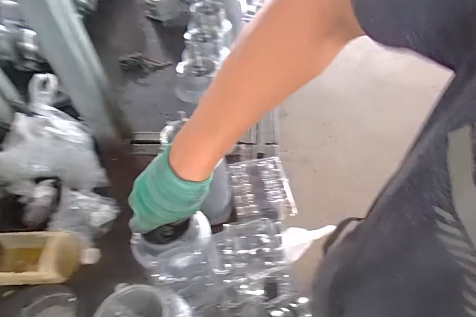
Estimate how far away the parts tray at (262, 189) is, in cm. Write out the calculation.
Edges: (270, 156), (280, 223)
Real span ≈ 15.7 cm
Apparent span = √((280 − 270)² + (223 − 156)²) = 68 px
Focal length ≈ 310 px
Distance from the camera = focal length × real span ÷ apparent span = 310 × 15.7 ÷ 68 = 71.6 cm
